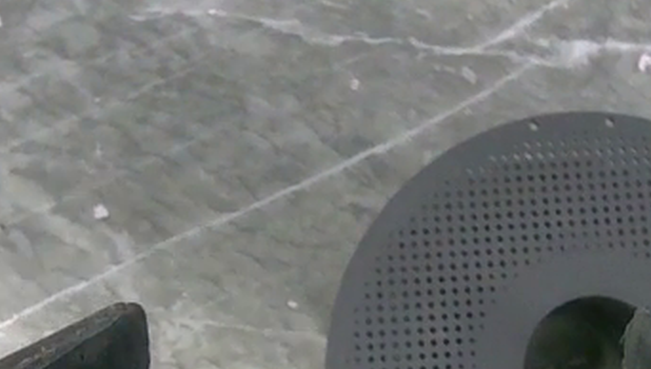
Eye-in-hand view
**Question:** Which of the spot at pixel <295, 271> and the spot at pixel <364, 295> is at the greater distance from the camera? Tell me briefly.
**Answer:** the spot at pixel <295, 271>

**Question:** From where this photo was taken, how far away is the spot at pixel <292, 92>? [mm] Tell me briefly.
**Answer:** Looks like 400 mm.

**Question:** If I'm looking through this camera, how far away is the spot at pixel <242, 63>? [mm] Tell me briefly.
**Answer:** Approximately 406 mm.

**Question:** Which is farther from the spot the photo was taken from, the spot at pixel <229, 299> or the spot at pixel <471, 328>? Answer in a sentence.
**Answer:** The spot at pixel <229, 299>, it's more distant.

